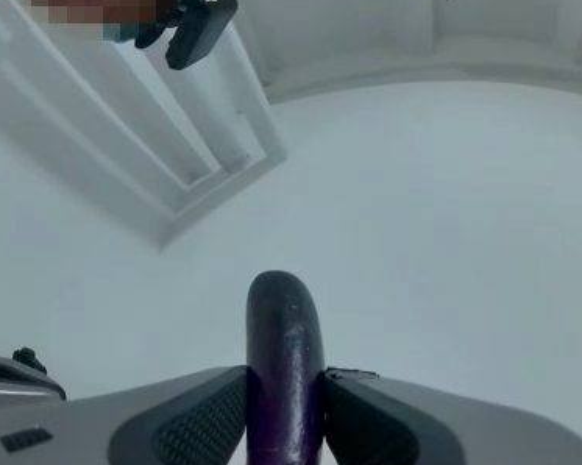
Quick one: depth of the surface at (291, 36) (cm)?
It's roughly 156.5 centimeters from the lens.
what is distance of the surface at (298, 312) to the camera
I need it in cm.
Somewhere near 11.8 centimeters.
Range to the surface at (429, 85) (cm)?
Somewhere near 98.3 centimeters.
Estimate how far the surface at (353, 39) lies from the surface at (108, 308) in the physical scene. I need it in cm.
Around 228.1 centimeters.
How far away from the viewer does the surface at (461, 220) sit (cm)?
That's 60.0 centimeters.
